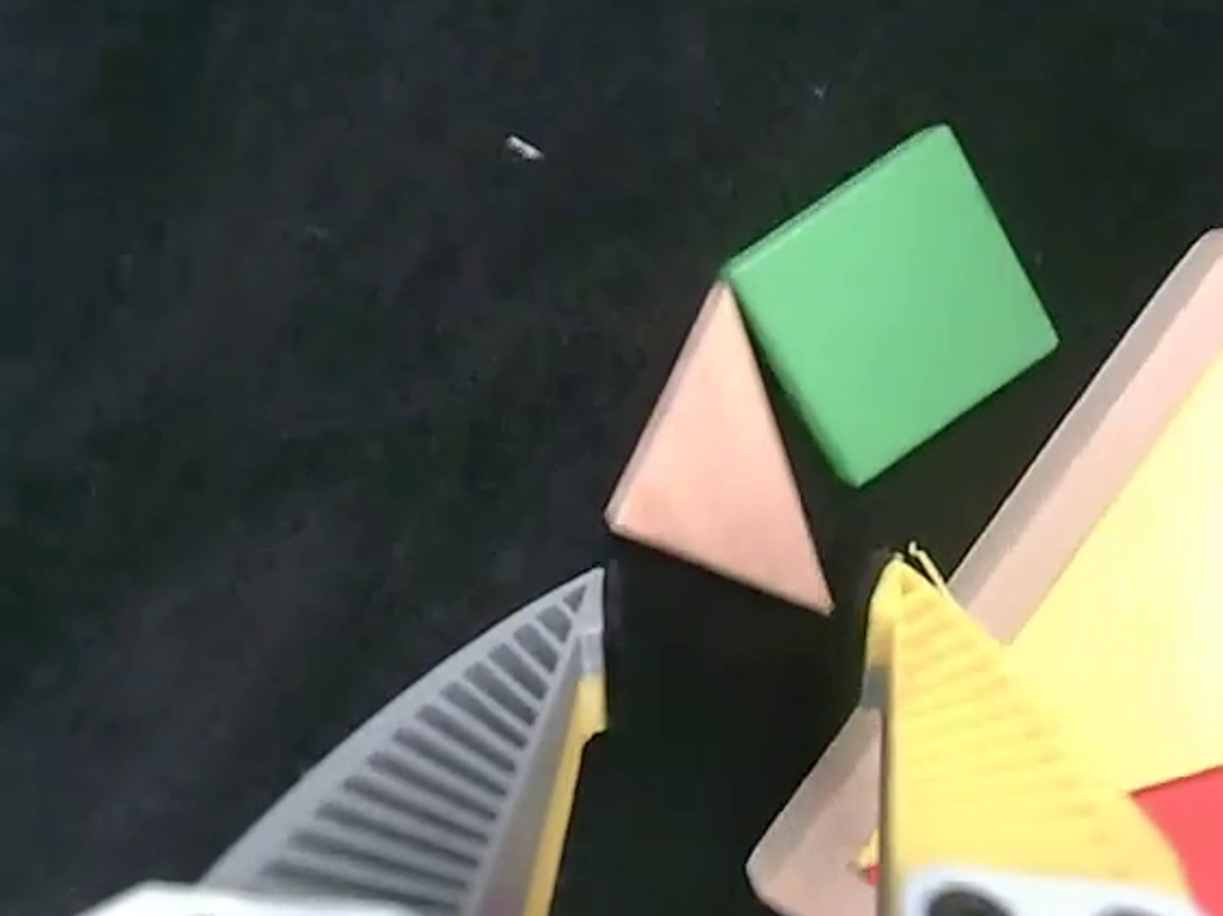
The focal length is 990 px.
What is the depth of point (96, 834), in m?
0.14
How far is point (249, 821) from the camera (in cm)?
14.1
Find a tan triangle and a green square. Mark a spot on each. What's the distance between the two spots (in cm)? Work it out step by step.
Tan triangle: at (708, 490), depth ~ 14.2 cm
Green square: at (893, 310), depth ~ 13.6 cm
Gap in the image plane ~ 3.6 cm
Depth gap = 14.2 - 13.6 = 0.6 cm
Straight-line distance = sqrt(gap in the image plane**2 + depth gap**2) = sqrt(3.6**2 + 0.6**2) = 3.6 cm
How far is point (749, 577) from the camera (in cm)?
14.6
